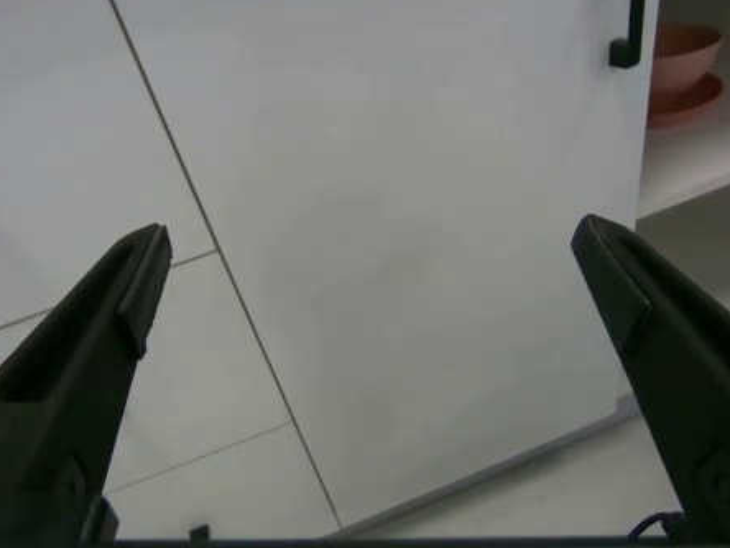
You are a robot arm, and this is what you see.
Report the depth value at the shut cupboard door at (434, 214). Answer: roughly 0.472 m
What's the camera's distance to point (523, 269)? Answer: roughly 0.537 m
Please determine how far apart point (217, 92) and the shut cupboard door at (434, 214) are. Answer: roughly 0.204 m
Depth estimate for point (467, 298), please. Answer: roughly 0.533 m
